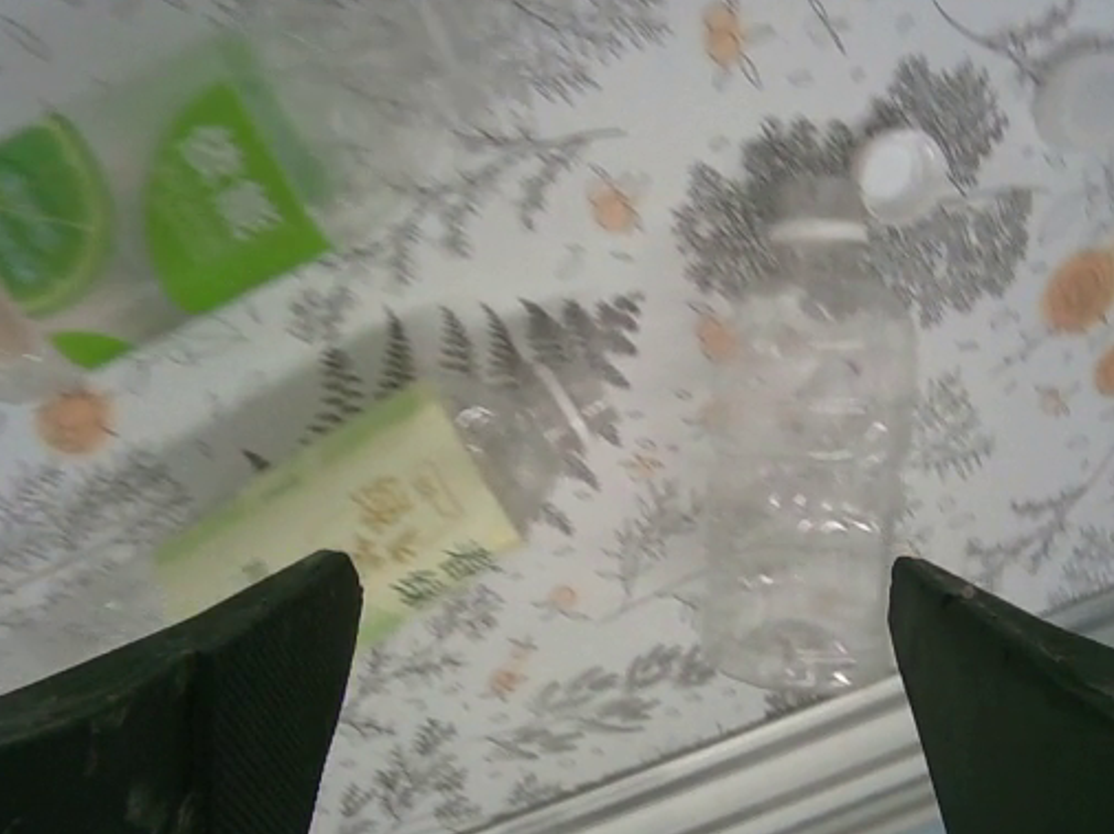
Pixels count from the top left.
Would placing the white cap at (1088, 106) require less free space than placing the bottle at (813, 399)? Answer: yes
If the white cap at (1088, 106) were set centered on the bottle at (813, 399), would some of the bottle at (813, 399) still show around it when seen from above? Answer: yes
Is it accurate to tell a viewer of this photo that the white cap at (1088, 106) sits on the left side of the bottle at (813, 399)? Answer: no
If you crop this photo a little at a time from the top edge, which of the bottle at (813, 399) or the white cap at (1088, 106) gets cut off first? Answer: the white cap
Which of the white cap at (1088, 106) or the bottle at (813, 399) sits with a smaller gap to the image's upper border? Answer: the white cap
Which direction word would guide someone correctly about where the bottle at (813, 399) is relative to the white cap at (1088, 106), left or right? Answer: left
